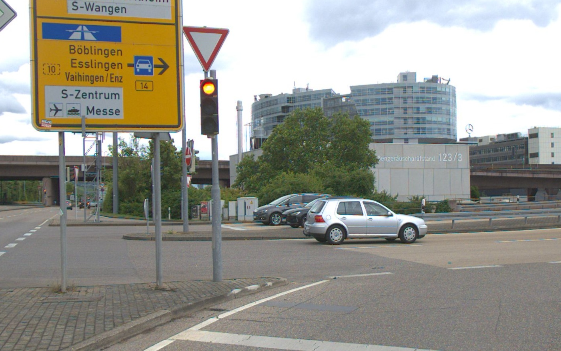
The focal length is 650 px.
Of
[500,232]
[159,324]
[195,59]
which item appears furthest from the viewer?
[500,232]

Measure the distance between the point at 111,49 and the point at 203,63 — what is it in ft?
5.75

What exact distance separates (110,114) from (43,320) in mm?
3685

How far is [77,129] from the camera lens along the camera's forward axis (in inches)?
388

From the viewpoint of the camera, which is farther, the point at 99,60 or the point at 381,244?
the point at 381,244

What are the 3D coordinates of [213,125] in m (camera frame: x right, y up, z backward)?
(-1.13, 0.80, -10.95)

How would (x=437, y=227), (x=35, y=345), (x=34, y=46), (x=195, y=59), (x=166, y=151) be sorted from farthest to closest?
(x=166, y=151) > (x=437, y=227) > (x=195, y=59) > (x=34, y=46) > (x=35, y=345)

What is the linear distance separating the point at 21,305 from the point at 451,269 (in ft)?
29.0

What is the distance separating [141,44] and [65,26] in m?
1.15

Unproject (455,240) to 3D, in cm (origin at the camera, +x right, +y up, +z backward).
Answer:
(610, -215, -2240)

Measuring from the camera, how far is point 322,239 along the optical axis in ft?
67.8

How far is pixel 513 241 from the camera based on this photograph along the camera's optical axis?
2185 cm

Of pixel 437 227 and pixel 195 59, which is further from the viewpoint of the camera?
pixel 437 227

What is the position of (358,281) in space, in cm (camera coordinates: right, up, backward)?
(145, -187, -1195)

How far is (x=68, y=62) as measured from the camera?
9908 mm

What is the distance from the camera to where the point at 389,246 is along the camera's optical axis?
65.1 feet

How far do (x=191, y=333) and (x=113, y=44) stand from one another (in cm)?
489

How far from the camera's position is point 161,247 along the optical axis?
20.1 meters

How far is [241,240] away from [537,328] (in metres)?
16.1

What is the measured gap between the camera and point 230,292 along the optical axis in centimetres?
951

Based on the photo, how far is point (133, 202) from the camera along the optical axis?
63.9 m

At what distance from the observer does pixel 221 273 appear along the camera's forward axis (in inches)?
530

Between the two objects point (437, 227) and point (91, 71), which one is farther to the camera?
point (437, 227)
